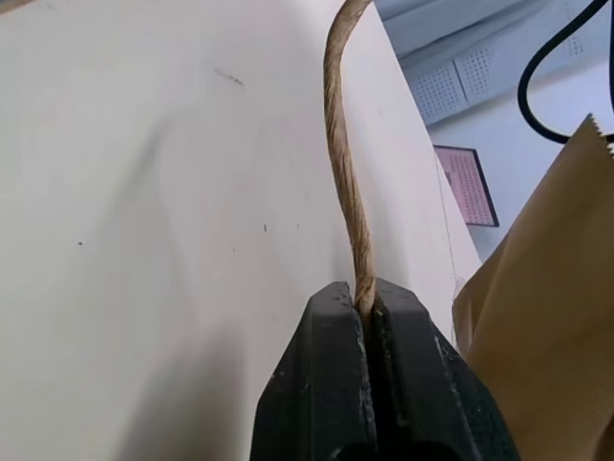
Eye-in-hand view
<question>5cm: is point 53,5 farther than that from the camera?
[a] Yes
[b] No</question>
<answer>a</answer>
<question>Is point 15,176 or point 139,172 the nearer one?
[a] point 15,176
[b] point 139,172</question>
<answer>a</answer>
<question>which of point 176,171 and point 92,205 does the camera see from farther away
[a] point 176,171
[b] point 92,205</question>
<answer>a</answer>
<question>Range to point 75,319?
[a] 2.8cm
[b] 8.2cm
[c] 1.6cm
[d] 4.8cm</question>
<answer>b</answer>
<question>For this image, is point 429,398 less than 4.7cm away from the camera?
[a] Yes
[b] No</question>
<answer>b</answer>
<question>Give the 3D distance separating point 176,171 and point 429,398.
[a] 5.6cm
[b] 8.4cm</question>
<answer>b</answer>
